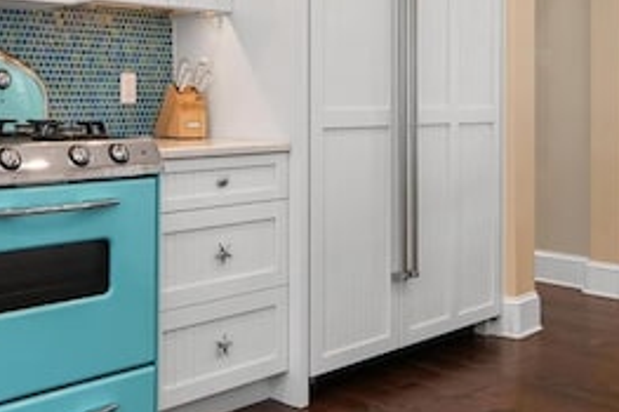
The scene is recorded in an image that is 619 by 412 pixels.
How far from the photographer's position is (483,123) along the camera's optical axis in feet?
12.9

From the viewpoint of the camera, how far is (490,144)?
4007 millimetres

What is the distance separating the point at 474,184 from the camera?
392 cm

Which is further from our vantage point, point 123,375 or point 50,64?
point 50,64

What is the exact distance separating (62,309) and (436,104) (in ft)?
6.41

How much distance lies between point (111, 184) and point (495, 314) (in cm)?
232

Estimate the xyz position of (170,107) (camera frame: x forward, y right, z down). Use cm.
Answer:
(320, -54, -38)

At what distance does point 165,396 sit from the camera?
2.75m

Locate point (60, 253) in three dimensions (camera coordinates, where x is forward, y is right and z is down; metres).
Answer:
(2.29, -0.68, 0.13)

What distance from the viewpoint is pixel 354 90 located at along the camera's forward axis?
3.26 metres

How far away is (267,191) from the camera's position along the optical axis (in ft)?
9.88

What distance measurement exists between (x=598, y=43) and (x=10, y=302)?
396 cm

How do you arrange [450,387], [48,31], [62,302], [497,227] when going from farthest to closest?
1. [497,227]
2. [450,387]
3. [48,31]
4. [62,302]

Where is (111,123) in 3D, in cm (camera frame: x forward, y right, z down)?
(319, -76, -32)

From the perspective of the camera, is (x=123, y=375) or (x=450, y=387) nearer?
(x=123, y=375)

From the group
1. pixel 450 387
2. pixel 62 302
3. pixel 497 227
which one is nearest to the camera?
pixel 62 302

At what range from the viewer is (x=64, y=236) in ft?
7.52

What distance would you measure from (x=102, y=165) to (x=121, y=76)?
0.93 metres

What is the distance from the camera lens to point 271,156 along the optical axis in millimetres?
3014

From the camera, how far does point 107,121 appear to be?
3166 millimetres

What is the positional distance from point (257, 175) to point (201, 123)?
15.4 inches

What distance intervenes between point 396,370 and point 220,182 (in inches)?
49.7
